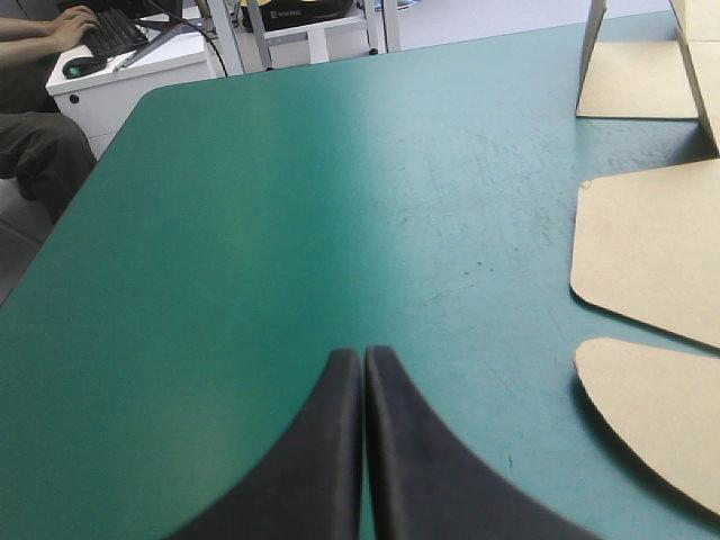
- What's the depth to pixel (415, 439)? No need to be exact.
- about 8 centimetres
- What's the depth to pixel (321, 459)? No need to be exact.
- about 8 centimetres
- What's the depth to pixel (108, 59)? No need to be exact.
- about 126 centimetres
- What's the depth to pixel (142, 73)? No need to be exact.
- about 120 centimetres
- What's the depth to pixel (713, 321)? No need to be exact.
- about 28 centimetres
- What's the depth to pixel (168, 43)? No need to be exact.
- about 126 centimetres
